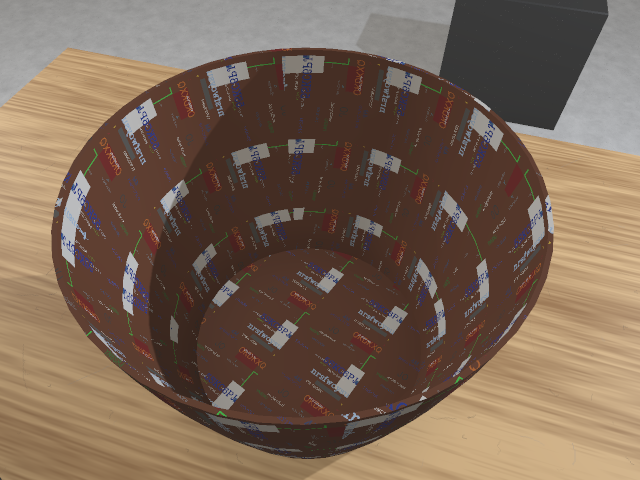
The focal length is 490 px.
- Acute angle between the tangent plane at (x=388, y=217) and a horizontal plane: 78°
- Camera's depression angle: 52°
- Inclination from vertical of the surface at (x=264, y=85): 6°
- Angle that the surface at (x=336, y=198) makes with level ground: 78°
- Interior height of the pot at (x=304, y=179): 0.162 metres
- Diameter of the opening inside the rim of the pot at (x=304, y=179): 0.221 metres
